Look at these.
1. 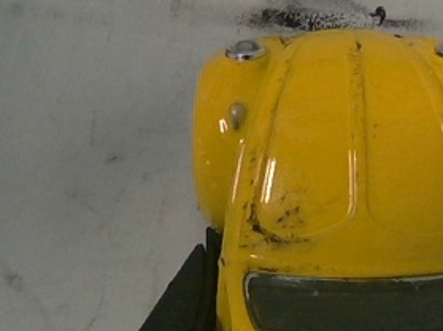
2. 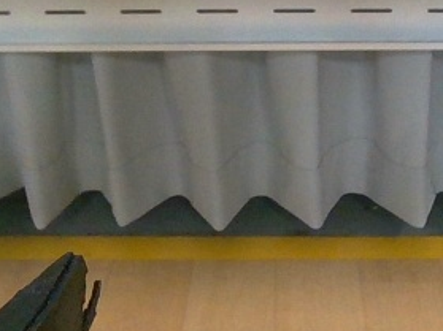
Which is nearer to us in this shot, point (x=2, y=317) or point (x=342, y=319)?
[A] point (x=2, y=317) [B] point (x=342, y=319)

A

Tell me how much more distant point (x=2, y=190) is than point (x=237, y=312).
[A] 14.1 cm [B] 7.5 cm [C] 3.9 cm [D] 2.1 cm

A

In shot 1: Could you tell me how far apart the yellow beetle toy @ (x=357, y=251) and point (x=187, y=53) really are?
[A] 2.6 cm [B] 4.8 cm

B

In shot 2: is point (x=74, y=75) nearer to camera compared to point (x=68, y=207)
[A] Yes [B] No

A

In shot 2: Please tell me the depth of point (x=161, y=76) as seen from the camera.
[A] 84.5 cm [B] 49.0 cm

A

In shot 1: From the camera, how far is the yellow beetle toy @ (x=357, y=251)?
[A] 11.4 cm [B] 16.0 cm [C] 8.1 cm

C

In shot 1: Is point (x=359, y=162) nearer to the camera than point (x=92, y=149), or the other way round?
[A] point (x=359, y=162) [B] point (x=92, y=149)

A

